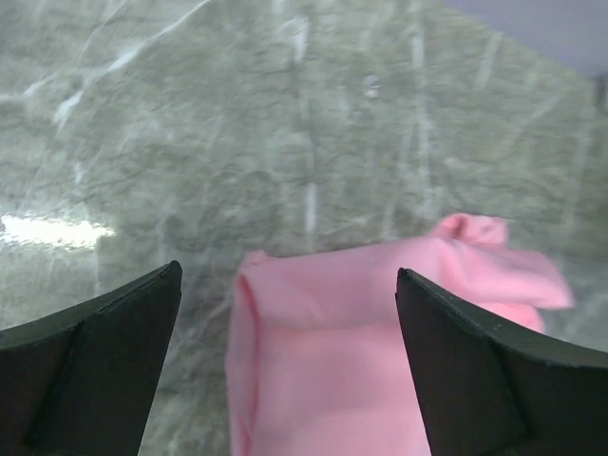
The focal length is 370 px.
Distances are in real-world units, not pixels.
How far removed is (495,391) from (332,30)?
246 millimetres

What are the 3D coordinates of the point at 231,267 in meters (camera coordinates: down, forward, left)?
(0.021, 0.216, 0.041)

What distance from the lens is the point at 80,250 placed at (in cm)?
18.5

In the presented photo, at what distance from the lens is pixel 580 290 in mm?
358

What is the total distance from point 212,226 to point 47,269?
83mm

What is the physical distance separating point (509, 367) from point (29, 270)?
200 mm

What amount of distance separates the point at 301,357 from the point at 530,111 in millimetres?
311

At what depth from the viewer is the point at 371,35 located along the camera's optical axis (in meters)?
0.265

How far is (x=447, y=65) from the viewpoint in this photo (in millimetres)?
295

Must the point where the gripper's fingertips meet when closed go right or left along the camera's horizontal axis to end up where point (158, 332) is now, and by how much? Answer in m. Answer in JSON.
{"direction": "left", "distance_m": 0.043}

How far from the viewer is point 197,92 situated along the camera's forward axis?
0.696 ft

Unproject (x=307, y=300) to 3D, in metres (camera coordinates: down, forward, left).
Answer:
(0.035, 0.183, -0.002)

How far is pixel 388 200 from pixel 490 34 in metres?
0.187

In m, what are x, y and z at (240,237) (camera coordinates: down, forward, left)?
(0.004, 0.220, 0.036)

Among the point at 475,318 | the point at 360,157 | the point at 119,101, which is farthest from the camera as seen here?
the point at 360,157

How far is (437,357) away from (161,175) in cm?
16.5

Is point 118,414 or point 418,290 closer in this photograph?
point 118,414

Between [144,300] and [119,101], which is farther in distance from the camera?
[119,101]

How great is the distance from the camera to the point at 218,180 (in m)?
0.215

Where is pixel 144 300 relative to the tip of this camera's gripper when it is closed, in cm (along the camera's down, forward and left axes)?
(0.4, -3.4, 4.3)

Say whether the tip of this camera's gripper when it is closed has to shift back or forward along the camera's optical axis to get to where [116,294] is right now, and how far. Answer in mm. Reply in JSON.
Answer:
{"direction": "back", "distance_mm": 41}

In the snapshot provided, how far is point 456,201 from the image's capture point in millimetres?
293

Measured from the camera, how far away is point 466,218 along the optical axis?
11.22 inches

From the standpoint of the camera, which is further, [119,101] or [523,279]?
[523,279]

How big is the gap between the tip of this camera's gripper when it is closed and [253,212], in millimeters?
83

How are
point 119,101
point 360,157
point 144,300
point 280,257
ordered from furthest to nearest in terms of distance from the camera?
point 360,157 > point 280,257 > point 119,101 > point 144,300

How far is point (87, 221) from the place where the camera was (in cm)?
18.7
